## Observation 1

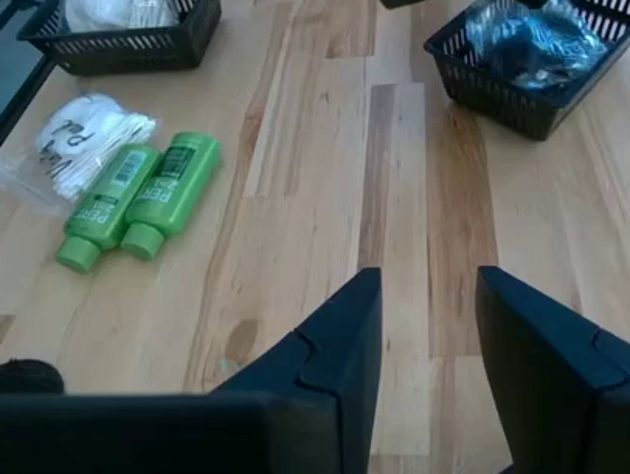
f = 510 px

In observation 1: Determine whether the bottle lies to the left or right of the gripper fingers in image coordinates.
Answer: left
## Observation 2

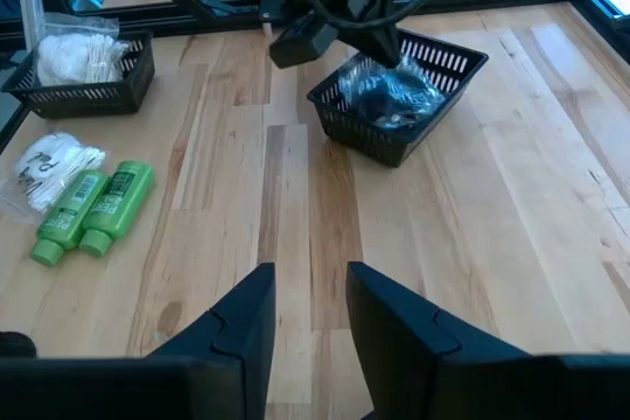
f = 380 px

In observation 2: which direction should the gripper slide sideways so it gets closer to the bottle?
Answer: left
